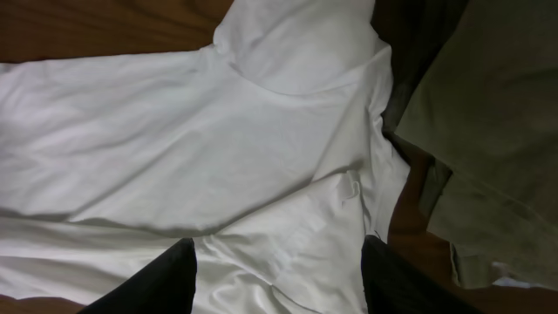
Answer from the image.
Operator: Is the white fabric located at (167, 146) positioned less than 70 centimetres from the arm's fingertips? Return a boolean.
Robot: True
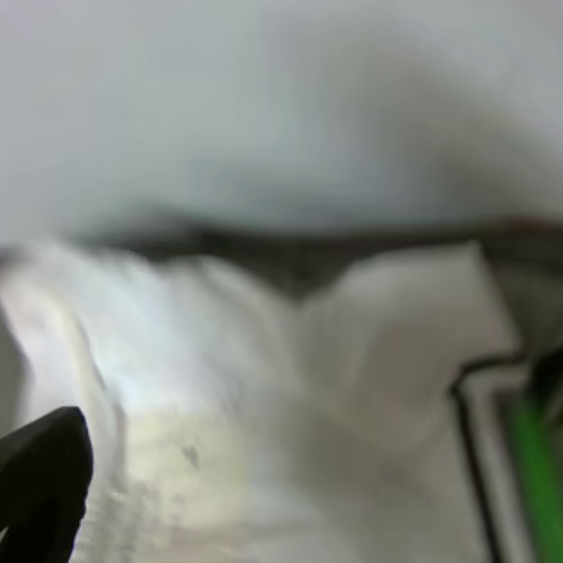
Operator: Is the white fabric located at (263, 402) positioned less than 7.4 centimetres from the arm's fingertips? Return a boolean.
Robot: False
